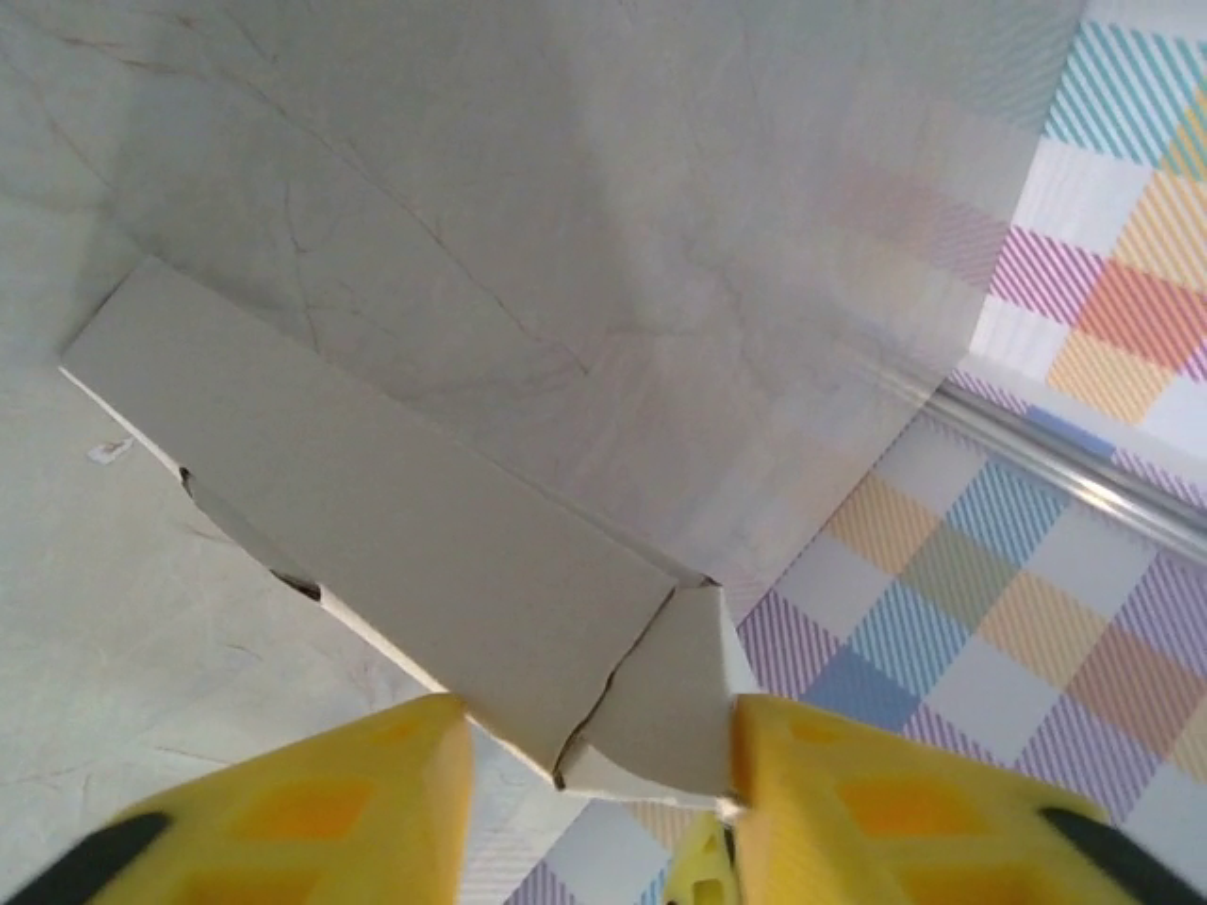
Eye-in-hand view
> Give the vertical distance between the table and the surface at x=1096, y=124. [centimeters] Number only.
3.2
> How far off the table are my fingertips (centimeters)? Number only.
12.8
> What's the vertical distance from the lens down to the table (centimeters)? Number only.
15.3
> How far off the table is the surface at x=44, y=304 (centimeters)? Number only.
0.0
